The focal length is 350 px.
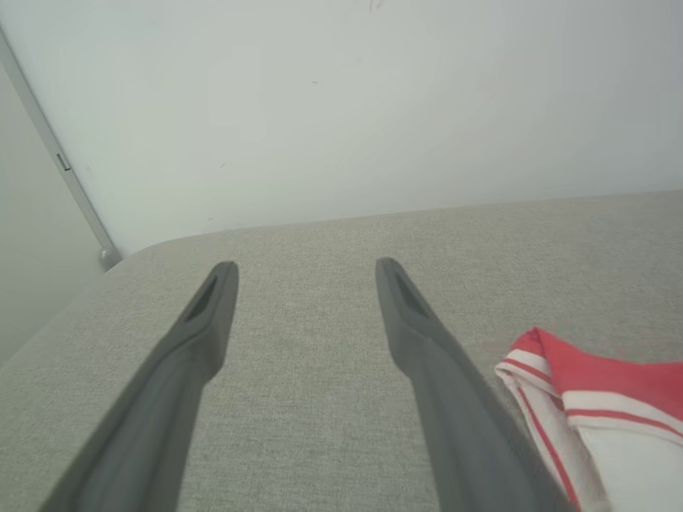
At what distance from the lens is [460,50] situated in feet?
1.713

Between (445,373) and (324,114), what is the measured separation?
1.954ft

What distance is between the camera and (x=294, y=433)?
21.5cm

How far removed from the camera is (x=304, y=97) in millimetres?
586

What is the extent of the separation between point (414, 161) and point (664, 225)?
1.201ft

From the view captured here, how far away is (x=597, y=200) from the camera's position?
1.361 feet

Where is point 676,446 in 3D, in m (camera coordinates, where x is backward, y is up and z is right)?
(-0.170, -0.094, 0.165)

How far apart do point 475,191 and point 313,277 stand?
16.54 inches

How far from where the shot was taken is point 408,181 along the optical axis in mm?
643

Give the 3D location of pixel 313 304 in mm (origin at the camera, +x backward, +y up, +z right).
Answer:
(-314, -43, -25)

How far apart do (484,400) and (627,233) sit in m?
0.374

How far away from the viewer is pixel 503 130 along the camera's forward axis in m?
0.577

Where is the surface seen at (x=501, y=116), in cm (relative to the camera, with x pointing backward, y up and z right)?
(-56.5, 22.9, 26.1)

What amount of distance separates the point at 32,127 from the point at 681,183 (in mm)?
1199

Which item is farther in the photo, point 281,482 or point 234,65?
point 234,65

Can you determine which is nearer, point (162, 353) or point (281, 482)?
point (162, 353)

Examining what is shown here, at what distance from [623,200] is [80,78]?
34.95 inches

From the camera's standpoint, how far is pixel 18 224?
609mm

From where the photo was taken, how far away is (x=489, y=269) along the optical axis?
0.319 m

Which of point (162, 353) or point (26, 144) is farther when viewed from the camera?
point (26, 144)

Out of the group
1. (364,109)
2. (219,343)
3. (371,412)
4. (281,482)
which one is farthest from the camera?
(364,109)

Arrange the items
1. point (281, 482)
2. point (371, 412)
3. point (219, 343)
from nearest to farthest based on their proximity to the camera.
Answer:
point (219, 343) → point (281, 482) → point (371, 412)

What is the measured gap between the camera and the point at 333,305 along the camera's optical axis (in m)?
0.308
